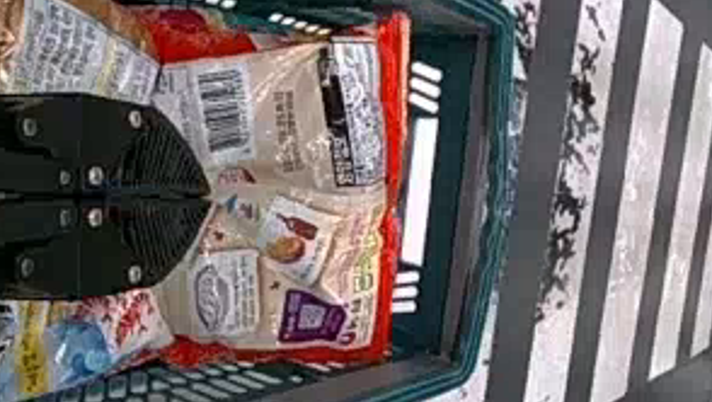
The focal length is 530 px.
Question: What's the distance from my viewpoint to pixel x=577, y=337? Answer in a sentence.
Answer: The depth is 8.5 ft.

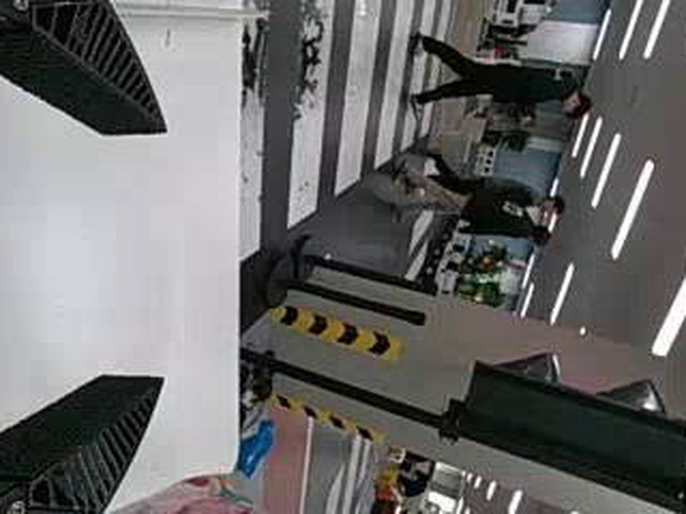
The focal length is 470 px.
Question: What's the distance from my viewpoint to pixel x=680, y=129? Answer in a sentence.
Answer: The depth is 16.0 ft.

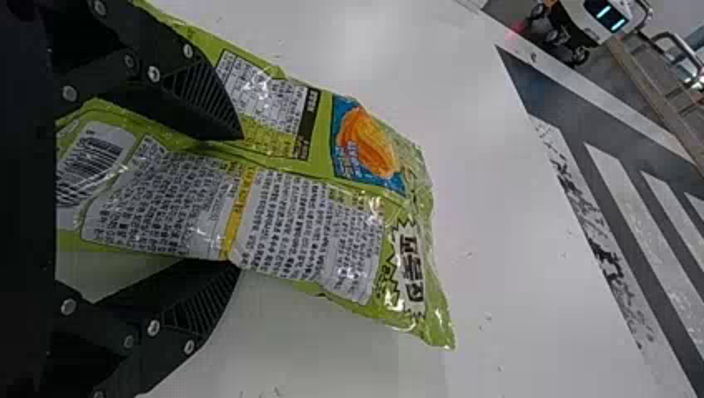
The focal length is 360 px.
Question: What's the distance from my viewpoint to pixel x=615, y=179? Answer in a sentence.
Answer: The depth is 9.6 ft.

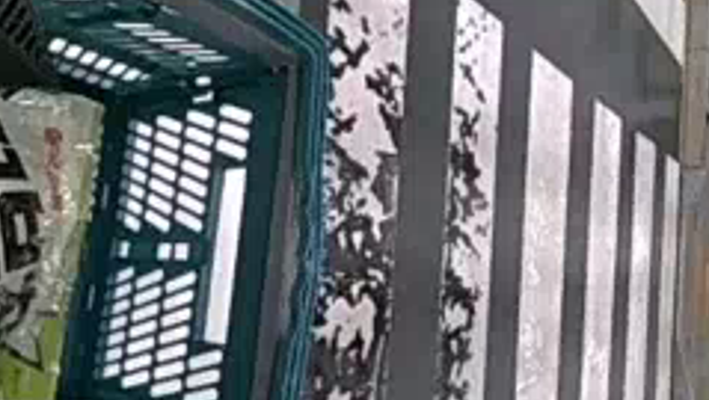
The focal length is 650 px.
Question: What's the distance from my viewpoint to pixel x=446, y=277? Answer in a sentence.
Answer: The depth is 7.7 ft.

